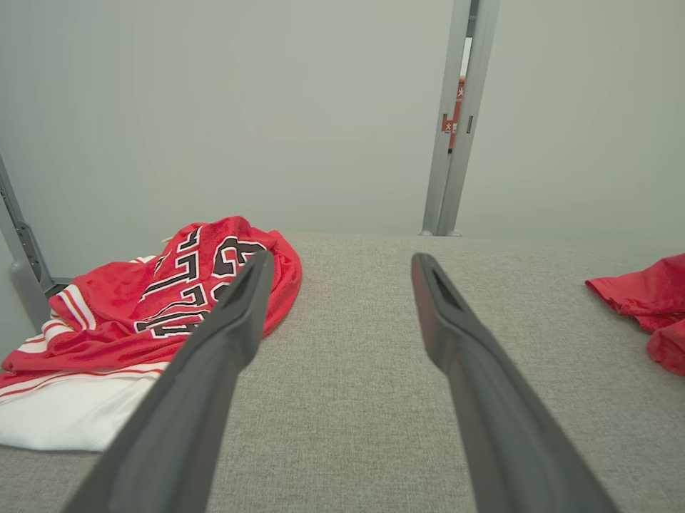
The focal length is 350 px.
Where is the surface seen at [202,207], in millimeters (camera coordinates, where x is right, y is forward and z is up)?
(-320, 777, 112)

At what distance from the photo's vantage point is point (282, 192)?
0.764 metres

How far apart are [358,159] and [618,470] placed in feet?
2.079

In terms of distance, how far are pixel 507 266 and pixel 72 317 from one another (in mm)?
459

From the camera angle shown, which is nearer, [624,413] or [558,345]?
[624,413]

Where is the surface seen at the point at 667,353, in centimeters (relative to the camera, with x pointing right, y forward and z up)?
(25.8, 27.6, -7.8)

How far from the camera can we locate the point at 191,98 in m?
0.669

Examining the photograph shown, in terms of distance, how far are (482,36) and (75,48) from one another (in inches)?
30.55

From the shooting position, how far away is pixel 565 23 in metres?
0.616

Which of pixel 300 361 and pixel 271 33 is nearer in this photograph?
pixel 300 361

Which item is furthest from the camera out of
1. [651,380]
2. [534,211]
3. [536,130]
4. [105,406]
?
[534,211]

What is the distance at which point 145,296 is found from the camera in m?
0.304

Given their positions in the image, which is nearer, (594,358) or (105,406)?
(105,406)

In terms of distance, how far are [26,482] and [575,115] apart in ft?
3.036

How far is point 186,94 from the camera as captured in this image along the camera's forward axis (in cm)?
66.5

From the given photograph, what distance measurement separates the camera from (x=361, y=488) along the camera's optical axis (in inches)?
8.00

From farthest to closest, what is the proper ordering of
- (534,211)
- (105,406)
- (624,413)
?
(534,211) > (624,413) > (105,406)

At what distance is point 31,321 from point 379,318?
72.7cm

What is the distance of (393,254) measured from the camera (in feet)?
1.442

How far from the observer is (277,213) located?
78.6 cm

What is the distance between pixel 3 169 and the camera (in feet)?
2.376

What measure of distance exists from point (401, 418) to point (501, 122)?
0.661 meters

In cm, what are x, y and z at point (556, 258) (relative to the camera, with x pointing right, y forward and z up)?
(27.0, 44.6, -0.2)
